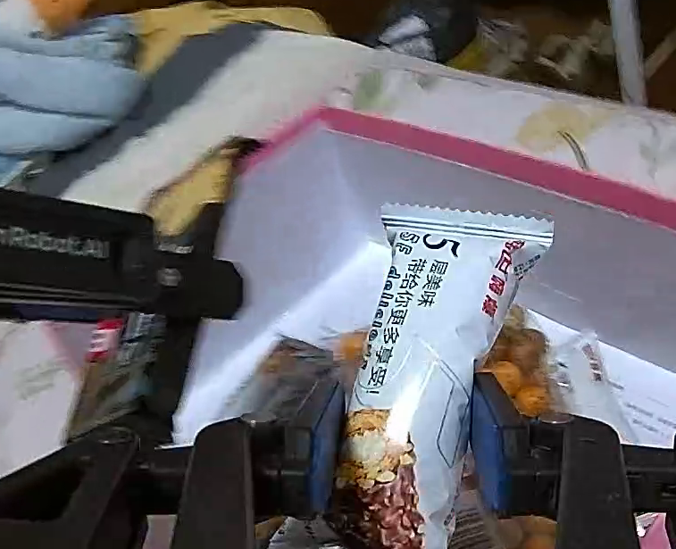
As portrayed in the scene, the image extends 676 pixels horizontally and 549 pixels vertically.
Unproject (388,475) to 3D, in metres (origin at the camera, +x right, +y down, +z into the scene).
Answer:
(0.009, 0.038, 0.121)

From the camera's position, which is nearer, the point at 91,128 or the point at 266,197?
the point at 266,197

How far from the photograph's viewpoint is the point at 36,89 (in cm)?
74.9

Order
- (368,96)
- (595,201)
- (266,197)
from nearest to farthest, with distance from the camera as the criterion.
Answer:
(595,201) < (266,197) < (368,96)

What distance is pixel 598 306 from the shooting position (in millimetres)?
310

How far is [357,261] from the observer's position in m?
0.44

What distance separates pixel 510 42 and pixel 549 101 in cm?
100.1

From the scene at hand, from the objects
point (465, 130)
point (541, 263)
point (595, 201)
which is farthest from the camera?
point (465, 130)

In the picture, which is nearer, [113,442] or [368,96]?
[113,442]

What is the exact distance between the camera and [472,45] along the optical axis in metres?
1.09

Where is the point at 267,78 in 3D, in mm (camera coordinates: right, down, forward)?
(-85, -227, 753)

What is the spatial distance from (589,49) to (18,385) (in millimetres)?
1243

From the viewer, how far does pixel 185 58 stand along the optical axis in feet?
2.86

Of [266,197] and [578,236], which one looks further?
[266,197]

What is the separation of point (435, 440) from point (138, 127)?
0.73 meters

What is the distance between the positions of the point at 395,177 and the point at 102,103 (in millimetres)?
546

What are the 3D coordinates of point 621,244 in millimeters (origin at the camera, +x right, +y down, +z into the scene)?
(122, -12, 270)

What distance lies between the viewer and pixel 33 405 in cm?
45.9

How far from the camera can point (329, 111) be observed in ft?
1.26

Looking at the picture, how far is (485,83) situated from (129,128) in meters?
0.45

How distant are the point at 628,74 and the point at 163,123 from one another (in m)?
0.65

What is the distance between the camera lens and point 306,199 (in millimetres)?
408

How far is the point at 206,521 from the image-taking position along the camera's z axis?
0.07m
